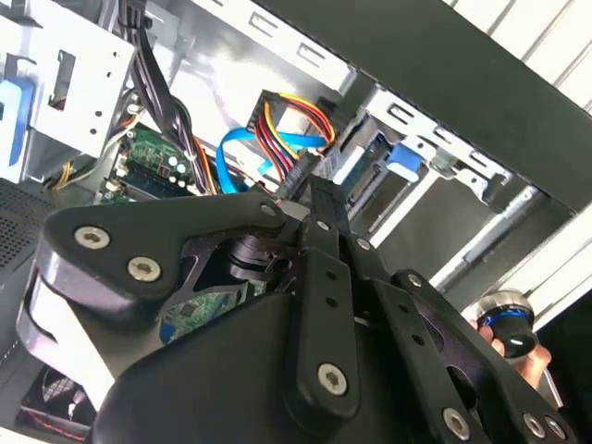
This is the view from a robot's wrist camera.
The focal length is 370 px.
- In this image, is the spot at (237, 386) over 10 cm away from the camera?
- No.
- From the viewpoint of this shot, is the spot at (392, 170) under 40 cm away?
- Yes.
- I need to know which of the spot at (27, 144) and the spot at (376, 378) is farther from the camera.
- The spot at (27, 144).
